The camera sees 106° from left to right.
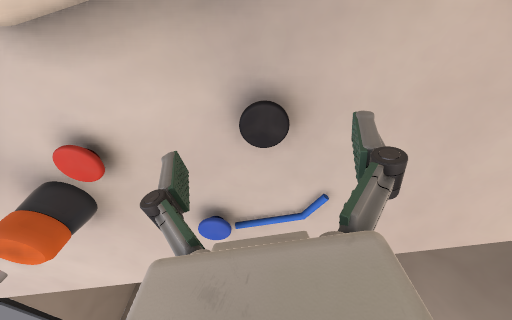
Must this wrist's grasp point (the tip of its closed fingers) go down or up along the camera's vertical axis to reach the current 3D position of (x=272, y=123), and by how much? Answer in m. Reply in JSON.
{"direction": "up", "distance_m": 0.027}

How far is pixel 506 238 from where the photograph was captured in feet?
1.268

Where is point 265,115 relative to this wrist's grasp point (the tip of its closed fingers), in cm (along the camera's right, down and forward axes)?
(0.5, -3.4, 4.5)

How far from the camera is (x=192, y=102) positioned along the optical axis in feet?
0.728

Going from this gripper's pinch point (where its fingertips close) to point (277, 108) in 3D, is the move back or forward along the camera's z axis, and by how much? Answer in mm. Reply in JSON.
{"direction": "forward", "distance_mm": 41}

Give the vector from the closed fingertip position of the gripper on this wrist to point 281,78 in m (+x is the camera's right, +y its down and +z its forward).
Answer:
(0.022, -0.075, 0.049)

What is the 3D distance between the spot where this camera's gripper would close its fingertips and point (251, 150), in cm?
10.4

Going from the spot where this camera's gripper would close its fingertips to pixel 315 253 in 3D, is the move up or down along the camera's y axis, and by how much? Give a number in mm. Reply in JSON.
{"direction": "down", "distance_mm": 39}

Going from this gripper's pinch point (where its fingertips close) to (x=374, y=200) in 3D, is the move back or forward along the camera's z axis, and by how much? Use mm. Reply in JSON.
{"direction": "back", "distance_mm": 72}

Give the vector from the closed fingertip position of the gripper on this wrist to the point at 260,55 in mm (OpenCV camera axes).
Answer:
(-1, -92, 36)

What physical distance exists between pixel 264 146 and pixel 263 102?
52 mm

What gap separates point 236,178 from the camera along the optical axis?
290mm

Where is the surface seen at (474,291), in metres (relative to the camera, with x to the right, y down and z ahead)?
(1.656, 0.997, 1.464)

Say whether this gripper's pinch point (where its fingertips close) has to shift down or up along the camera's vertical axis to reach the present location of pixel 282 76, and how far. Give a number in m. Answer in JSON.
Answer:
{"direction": "up", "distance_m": 0.076}

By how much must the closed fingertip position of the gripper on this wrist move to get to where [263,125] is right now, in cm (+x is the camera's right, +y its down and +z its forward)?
(0.3, -2.5, 5.2)

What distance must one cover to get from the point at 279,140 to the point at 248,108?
51 mm

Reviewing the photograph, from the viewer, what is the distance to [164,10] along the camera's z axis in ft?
0.567

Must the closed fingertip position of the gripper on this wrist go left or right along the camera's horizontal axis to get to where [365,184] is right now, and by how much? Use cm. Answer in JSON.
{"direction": "right", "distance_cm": 4.4}

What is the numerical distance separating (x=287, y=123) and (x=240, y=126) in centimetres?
5.1

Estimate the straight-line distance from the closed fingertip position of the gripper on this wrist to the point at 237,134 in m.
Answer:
0.095
